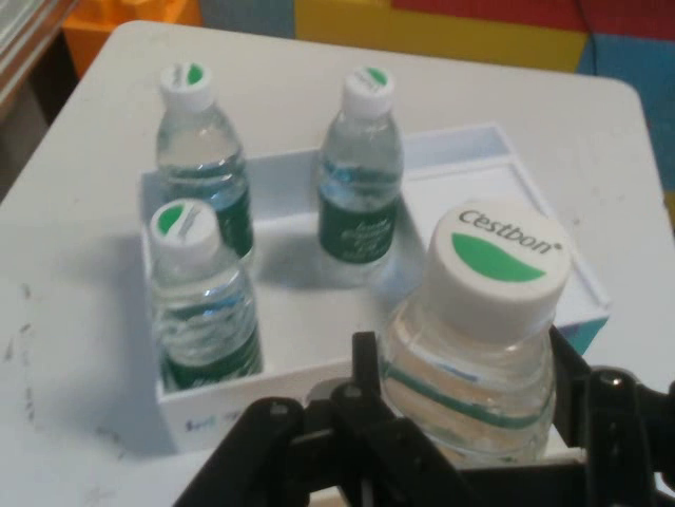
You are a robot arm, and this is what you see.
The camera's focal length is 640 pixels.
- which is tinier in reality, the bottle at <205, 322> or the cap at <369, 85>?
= cap
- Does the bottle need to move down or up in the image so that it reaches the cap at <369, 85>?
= up
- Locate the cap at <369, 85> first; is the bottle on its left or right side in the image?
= left
